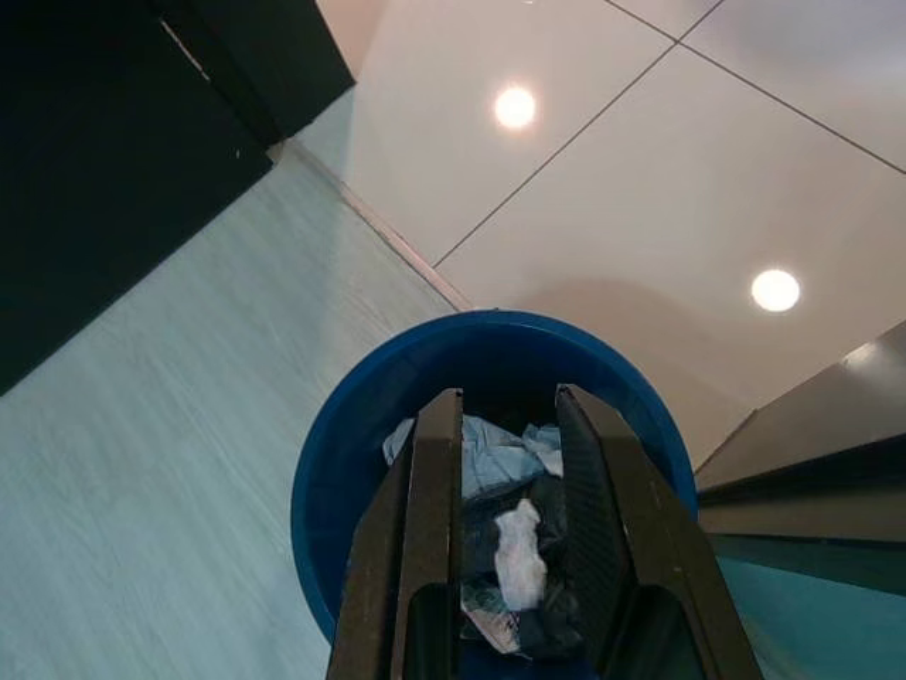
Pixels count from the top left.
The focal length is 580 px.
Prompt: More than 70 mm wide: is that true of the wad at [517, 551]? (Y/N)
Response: N

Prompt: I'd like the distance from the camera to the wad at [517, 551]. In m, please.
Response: Roughly 0.436 m.

